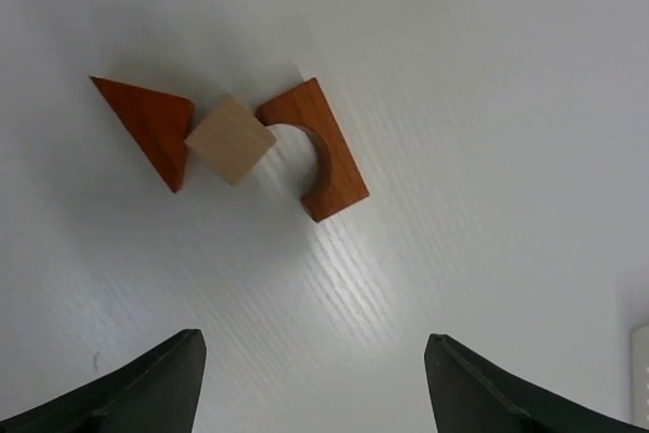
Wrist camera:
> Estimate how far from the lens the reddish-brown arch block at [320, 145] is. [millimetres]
233
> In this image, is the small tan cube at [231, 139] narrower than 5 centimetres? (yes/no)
yes
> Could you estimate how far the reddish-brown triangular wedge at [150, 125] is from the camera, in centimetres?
21
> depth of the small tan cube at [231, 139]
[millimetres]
214
